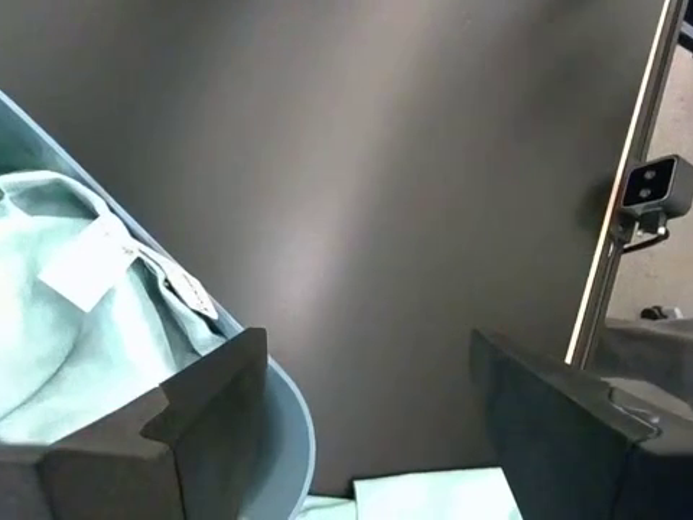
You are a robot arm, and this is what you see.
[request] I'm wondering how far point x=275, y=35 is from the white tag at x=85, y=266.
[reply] About 24.8 centimetres
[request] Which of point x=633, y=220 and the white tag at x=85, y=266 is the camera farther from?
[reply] Point x=633, y=220
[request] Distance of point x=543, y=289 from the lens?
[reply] About 40.7 centimetres
